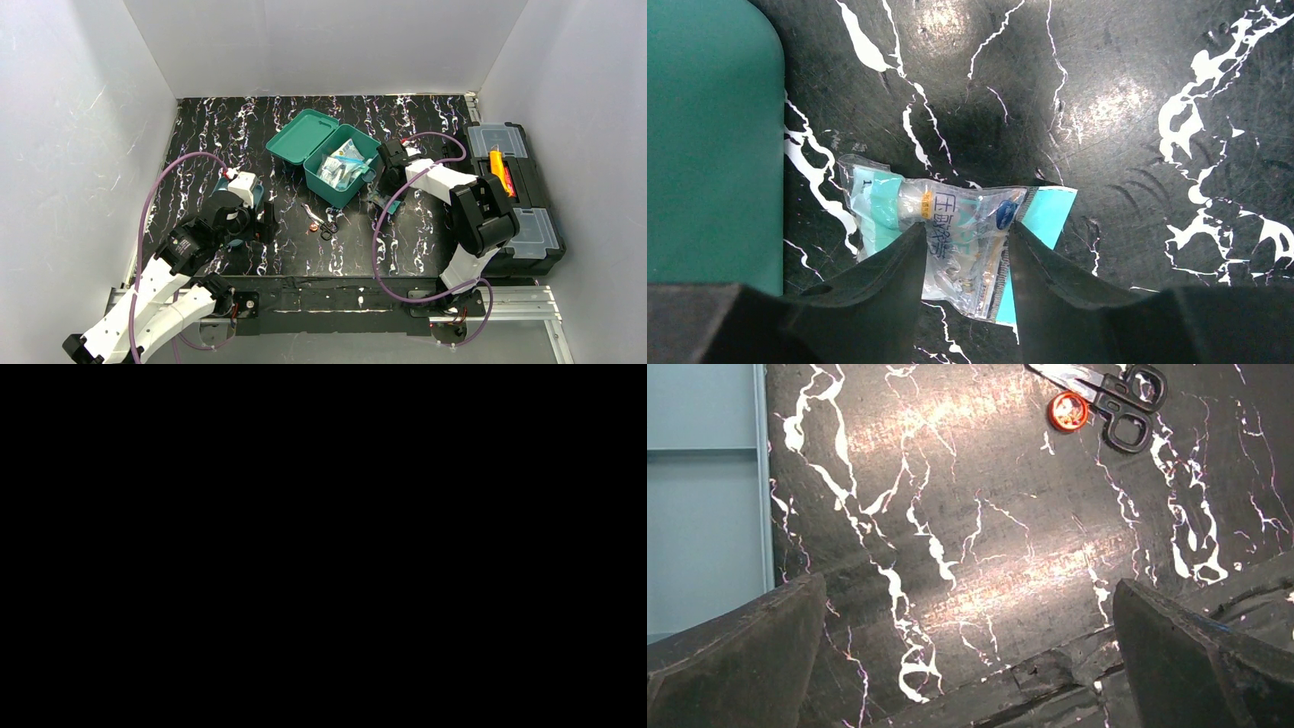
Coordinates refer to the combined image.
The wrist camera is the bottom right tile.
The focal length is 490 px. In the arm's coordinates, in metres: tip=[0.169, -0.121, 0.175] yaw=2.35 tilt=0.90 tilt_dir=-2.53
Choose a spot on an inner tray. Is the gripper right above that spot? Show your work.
Inner tray: at (690, 367)
Going straight down, the gripper lands at: (915, 558)
Offset right in the picture ~ -0.132 m
Offset up in the picture ~ 0.112 m
Picture right, in the arm's axes = (cos(yaw), sin(yaw)) = (cos(2.35), sin(2.35)) = (-0.703, 0.711)
Picture up, in the arm's axes = (-sin(yaw), cos(yaw)) = (-0.711, -0.703)
Move = offset right * picture right + offset up * picture up = -0.132 * (-0.703, 0.711) + 0.112 * (-0.711, -0.703) = (0.013, -0.173) m
Goal = tip + move = (0.169, -0.121) + (0.013, -0.173) = (0.182, -0.294) m
Length of the move = sqrt(0.013**2 + (-0.173)**2) = 0.173 m
Lined up (within 0.02 m)? 0.173 >= 0.02, so no
